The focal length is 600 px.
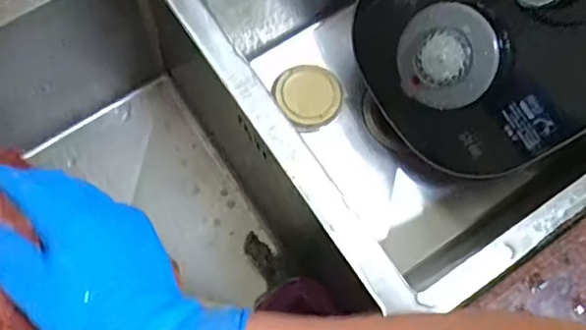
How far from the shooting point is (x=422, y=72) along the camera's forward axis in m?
0.59

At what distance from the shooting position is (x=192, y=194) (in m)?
0.69

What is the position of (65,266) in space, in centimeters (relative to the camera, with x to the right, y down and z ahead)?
(-11.4, 5.1, 30.2)

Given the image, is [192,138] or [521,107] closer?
[521,107]

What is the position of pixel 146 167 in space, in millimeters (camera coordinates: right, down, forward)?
(-170, 3, 694)

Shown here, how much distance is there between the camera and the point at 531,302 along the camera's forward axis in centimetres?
45.1

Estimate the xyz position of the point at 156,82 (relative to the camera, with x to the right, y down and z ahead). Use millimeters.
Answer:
(-166, -100, 735)

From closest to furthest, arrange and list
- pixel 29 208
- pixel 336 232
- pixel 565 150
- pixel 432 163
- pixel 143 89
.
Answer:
pixel 29 208 → pixel 336 232 → pixel 565 150 → pixel 432 163 → pixel 143 89

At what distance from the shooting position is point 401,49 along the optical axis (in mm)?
607

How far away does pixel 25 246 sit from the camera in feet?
0.98

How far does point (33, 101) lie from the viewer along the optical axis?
651 mm

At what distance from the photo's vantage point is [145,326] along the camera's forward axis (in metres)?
0.29

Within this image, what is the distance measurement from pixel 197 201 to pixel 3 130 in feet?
0.72

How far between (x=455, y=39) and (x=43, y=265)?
42.5 cm

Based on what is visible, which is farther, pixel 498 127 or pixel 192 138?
pixel 192 138

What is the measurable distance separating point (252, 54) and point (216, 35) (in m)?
0.19

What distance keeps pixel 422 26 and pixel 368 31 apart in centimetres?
8.9

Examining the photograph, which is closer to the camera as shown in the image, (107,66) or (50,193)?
(50,193)

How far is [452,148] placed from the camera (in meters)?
0.64

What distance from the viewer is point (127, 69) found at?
0.72 m

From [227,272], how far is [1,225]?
0.36 m

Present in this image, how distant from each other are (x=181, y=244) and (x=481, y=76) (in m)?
0.36

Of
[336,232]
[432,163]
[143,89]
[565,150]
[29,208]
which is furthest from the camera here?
[143,89]
